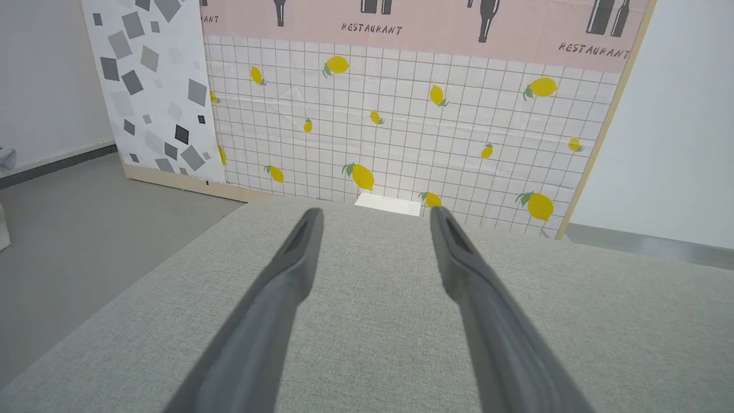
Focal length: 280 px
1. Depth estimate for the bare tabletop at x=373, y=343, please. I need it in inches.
9.5 inches.
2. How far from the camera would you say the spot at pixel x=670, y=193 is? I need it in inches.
35.7 inches.
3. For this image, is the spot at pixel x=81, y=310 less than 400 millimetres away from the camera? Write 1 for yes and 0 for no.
0
